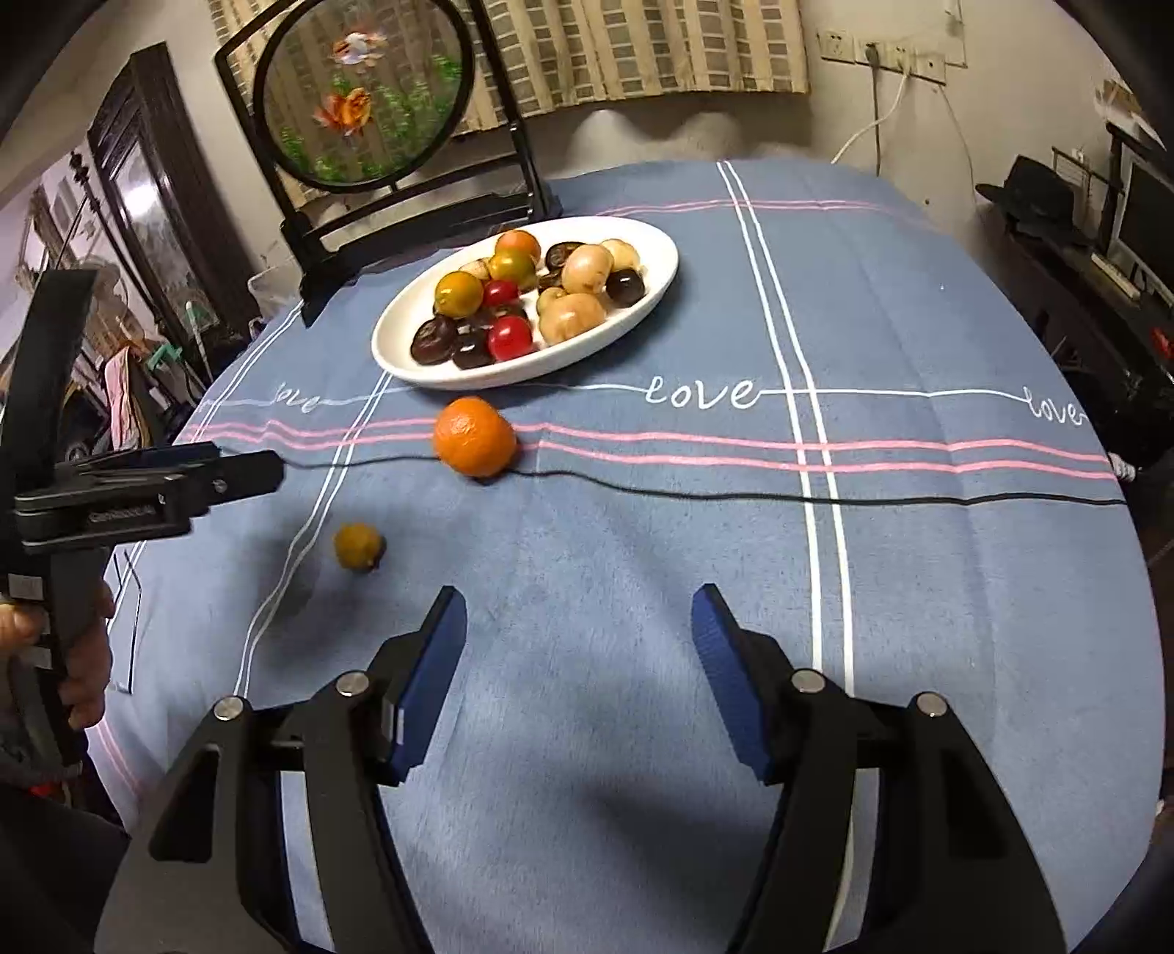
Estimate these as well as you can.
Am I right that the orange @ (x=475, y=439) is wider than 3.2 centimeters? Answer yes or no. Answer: Yes
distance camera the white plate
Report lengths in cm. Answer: Approximately 35.0 centimeters
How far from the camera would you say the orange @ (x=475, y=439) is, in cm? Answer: Approximately 22.7 centimeters
